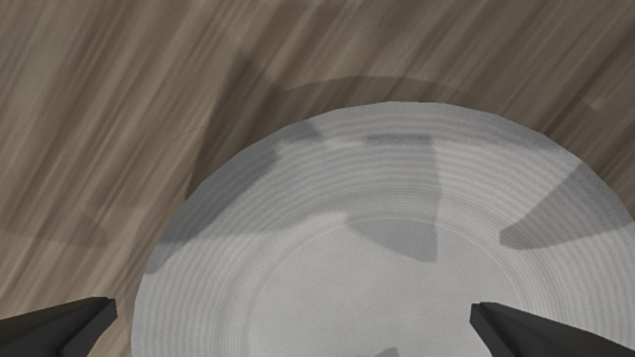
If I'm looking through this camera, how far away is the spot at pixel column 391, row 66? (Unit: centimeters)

11 cm.

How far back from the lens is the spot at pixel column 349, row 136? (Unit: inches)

4 in.

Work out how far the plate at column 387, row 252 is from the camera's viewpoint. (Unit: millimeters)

120 mm.

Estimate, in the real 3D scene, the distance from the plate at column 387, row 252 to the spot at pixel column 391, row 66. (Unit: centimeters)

6 cm.

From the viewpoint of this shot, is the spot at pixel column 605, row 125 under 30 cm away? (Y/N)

Y.

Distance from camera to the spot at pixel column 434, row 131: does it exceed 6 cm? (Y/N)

Y.

